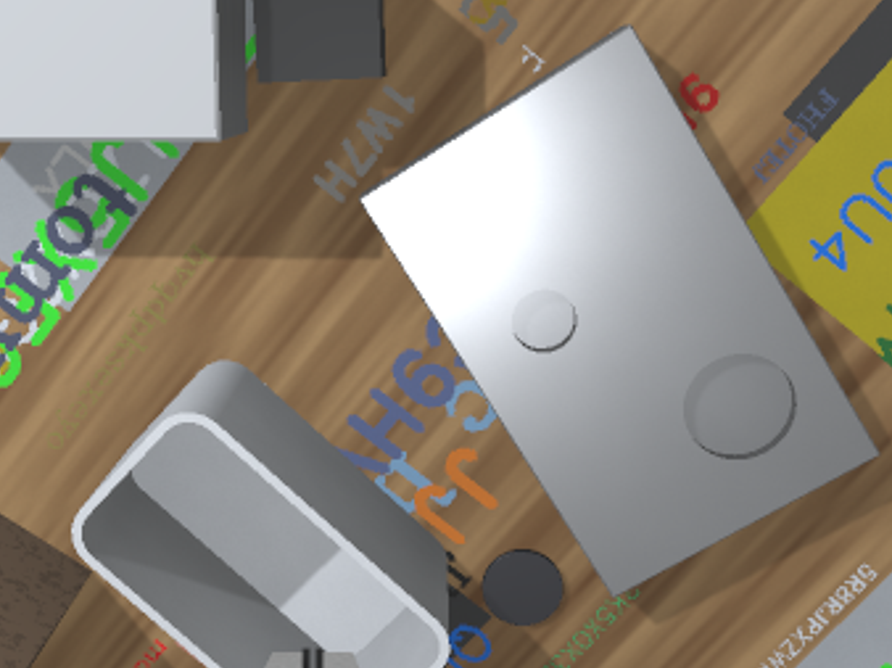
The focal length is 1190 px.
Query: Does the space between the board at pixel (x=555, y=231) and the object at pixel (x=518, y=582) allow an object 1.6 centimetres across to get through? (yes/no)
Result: no
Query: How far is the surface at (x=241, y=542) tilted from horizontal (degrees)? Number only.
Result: 0
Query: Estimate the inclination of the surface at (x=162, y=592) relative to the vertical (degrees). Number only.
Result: 0
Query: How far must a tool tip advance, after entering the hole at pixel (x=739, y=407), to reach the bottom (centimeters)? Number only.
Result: 0.4
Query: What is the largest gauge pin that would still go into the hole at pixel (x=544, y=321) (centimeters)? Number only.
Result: 1.5
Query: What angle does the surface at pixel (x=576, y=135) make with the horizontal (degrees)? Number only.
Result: 0
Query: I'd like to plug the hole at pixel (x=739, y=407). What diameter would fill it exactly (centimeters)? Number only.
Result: 2.6
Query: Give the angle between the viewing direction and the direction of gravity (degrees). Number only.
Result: 13
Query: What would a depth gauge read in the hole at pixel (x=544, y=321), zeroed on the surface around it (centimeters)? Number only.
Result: 0.5
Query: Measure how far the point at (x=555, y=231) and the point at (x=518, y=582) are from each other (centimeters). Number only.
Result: 9.4
